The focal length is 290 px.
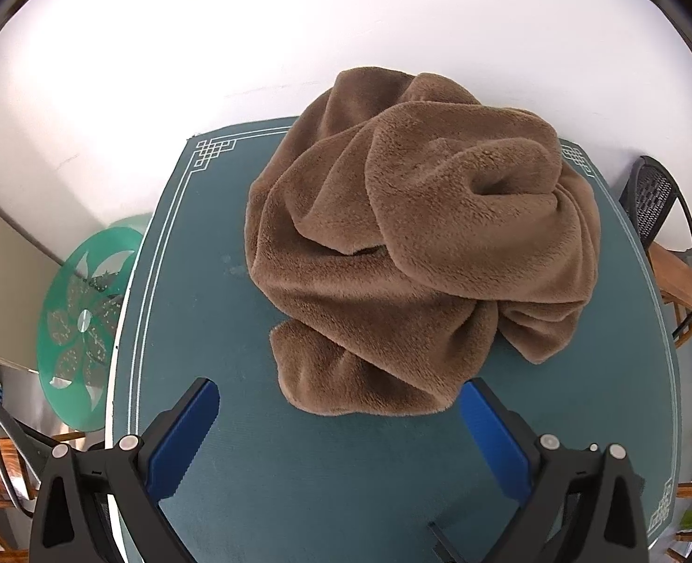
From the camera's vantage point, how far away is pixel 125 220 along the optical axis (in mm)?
491

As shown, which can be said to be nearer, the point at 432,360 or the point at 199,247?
the point at 432,360

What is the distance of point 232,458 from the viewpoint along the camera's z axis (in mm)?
191

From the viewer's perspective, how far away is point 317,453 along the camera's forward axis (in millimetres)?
194

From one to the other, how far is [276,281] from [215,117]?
34.7cm

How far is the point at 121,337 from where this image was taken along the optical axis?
23.7 cm

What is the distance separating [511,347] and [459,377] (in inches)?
3.61

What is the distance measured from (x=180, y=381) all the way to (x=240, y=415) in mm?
68

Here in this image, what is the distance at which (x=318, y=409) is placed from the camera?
7.18 inches

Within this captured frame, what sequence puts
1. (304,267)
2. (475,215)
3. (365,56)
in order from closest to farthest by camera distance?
1. (475,215)
2. (304,267)
3. (365,56)

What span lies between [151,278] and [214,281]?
0.281ft

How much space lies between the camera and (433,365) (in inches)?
6.74

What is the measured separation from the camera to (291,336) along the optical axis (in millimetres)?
203

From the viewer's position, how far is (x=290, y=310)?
0.21m

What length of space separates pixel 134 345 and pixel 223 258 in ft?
0.45

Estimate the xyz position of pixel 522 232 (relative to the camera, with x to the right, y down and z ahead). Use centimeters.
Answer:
(11.4, -3.3, 15.9)

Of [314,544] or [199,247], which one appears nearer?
[314,544]

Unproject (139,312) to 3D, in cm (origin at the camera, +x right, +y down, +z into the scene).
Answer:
(-22.1, 3.0, 24.9)

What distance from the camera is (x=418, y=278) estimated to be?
16.5 centimetres

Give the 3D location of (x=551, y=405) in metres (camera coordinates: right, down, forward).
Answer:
(0.191, 0.111, 0.197)

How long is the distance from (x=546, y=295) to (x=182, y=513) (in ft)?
1.17

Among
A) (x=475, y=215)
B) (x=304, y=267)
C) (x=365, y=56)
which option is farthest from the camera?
(x=365, y=56)

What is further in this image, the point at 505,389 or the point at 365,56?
the point at 365,56
